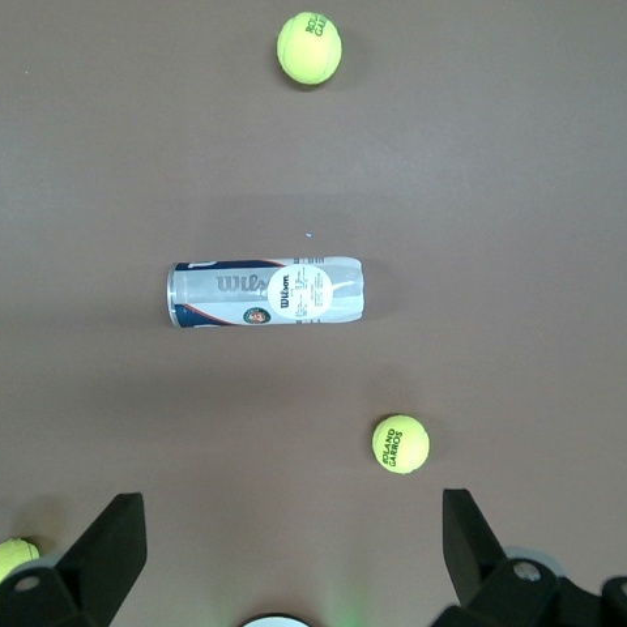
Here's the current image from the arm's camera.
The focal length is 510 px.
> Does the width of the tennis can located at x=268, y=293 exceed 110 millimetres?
nope
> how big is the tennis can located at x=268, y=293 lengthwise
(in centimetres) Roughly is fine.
21 centimetres
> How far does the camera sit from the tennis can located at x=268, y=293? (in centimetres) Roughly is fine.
54 centimetres
